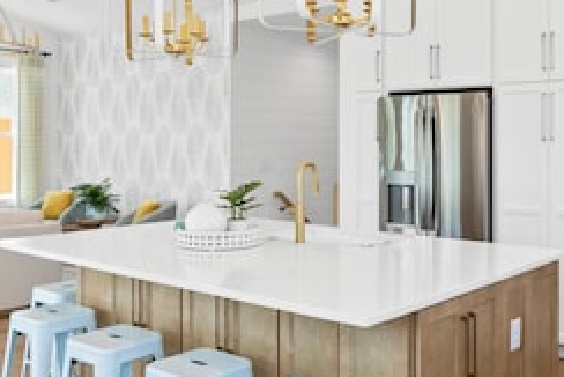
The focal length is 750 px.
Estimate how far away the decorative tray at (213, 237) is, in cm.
320.3
